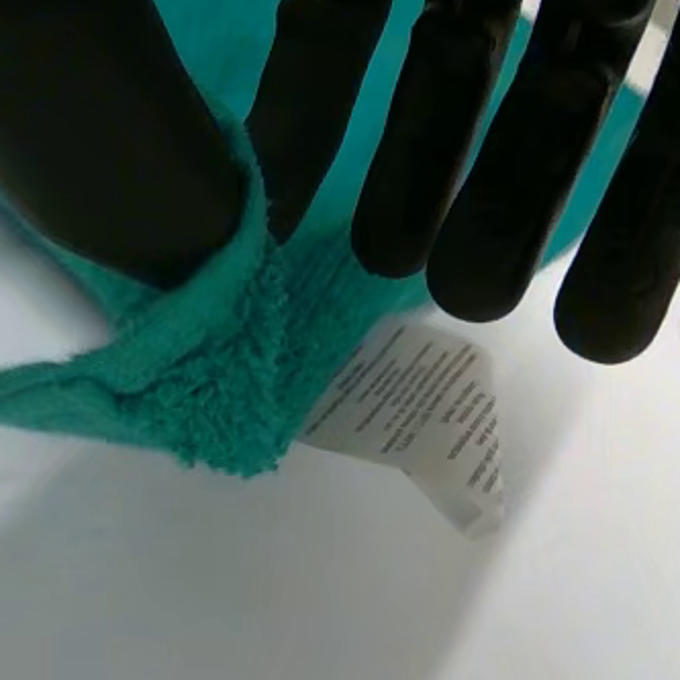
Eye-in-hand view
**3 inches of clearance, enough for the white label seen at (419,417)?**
yes

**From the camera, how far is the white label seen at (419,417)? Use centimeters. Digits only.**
19.2

